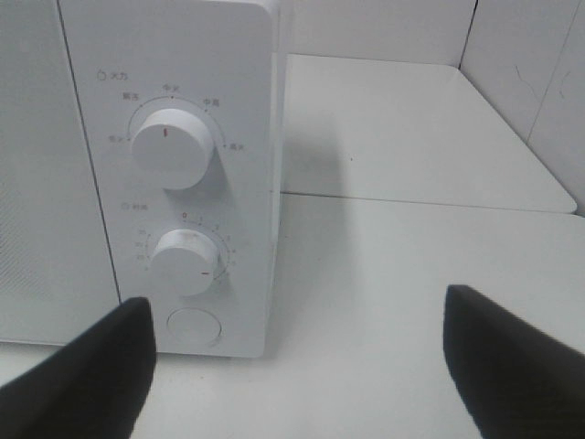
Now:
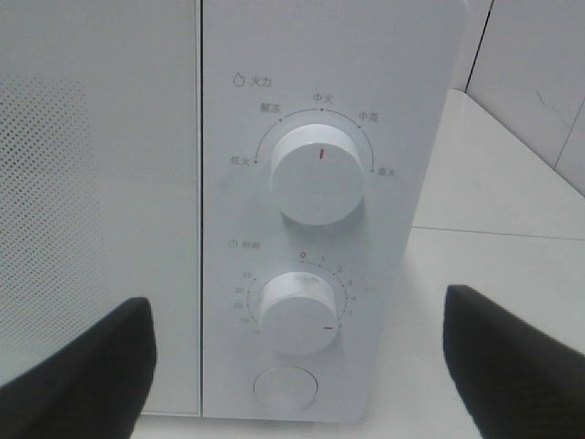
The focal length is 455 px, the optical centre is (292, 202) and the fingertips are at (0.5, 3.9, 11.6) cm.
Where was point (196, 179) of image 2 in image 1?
[85, 155]
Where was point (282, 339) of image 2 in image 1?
[170, 282]
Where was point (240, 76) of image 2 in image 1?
[102, 72]
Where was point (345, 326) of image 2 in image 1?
[232, 275]
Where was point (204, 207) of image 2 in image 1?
[96, 176]
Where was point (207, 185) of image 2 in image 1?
[94, 159]
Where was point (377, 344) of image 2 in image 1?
[262, 290]
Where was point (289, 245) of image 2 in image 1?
[171, 207]
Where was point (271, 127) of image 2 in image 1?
[134, 112]
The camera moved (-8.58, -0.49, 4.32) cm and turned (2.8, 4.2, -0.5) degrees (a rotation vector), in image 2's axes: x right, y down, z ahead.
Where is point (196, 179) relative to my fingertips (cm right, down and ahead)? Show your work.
In image 1: (85, 155)
Lens distortion: small
Corrected for the turn = (85, 155) rotated by (-2.8, -4.2, 0.5) degrees = (45, 174)
Disparity in x = 45 - 196 = -151 px
Pixels from centre = 45 - 292 = -247 px
Depth = (focal length * move right - pixels from centre * move ahead) / disparity = (455 * (-8.58) - (-247) * 4.32) / (-151) = (-3903.9 - (-1067.04)) / (-151) = -2836.86 / (-151) = 18.8 cm
Right of the camera = (x - centre x) * depth / focal length = (196 - 292) * 18.8 / 455 = -4.0 cm
Down from the camera = (y - centre y) * depth / focal length = (179 - 202) * 18.8 / 455 = -1.0 cm
Offset = (right, down, depth) - fingertips = (-4.0, -1.0, 18.8) - (0.5, 3.9, 11.6) = (-4.5, -4.9, 7.2) cm
Between the fingers? no
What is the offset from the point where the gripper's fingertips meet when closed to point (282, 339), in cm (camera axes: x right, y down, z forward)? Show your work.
In image 1: (170, 282)
Lens distortion: small
Corrected for the turn = (170, 282) rotated by (-2.8, -4.2, 0.5) degrees = (131, 306)
Disparity in x = 131 - 282 = -151 px
Pixels from centre = 131 - 292 = -161 px
Depth = (focal length * move right - pixels from centre * move ahead) / disparity = (455 * (-8.58) - (-161) * 4.32) / (-151) = (-3903.9 - (-695.52)) / (-151) = -3208.38 / (-151) = 21.2 cm
Right of the camera = (x - centre x) * depth / focal length = (282 - 292) * 21.2 / 455 = -0.5 cm
Down from the camera = (y - centre y) * depth / focal length = (339 - 202) * 21.2 / 455 = 6.4 cm
Offset = (right, down, depth) - fingertips = (-0.5, 6.4, 21.2) - (0.5, 3.9, 11.6) = (-1.0, 2.5, 9.6) cm
Between the fingers? no
